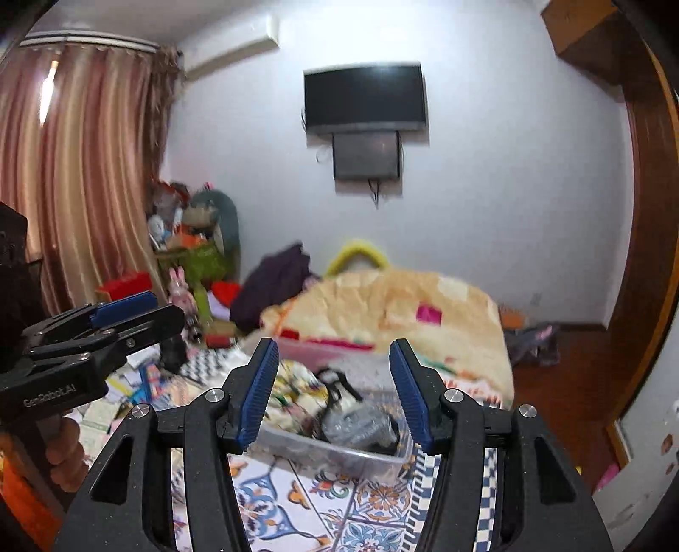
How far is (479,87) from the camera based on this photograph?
1069 mm

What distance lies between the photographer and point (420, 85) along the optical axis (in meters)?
1.133

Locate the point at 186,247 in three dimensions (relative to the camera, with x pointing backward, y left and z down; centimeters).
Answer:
(-150.0, 93.2, -22.2)

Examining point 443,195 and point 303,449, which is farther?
point 443,195

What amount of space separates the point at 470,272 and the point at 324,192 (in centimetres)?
107.1

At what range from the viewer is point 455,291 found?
83.7 cm

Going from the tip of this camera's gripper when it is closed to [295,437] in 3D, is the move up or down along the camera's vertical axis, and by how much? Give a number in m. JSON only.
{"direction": "down", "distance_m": 0.122}

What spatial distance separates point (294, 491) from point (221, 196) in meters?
1.877

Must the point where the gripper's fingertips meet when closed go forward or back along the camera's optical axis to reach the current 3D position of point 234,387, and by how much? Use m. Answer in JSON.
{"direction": "back", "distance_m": 0.046}

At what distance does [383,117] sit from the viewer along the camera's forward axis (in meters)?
1.271

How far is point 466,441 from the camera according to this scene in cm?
5.5

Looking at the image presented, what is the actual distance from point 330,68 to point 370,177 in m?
0.770

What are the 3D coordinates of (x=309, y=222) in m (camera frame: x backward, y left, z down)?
(-1.711, 0.150, -0.391)

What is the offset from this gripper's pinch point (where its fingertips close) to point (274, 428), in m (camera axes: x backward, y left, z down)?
(-0.123, 0.064, 0.125)

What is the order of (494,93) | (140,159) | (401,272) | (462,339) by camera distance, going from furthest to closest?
(140,159) → (494,93) → (401,272) → (462,339)

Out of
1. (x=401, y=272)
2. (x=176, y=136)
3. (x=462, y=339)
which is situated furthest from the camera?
(x=176, y=136)

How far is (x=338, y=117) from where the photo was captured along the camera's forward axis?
4.396 feet

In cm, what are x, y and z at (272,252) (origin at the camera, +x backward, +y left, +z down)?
(-186.0, 42.6, -21.5)

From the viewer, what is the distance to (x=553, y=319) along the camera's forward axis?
1.430 m

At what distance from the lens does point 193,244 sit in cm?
155.7

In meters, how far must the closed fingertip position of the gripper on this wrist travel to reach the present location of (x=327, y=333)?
0.670

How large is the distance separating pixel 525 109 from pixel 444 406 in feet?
6.121

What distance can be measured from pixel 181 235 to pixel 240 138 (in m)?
0.808

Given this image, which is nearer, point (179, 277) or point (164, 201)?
point (179, 277)

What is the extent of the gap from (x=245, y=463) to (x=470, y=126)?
5.730ft

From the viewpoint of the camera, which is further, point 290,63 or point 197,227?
point 197,227

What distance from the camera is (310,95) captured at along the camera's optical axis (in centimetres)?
132.4
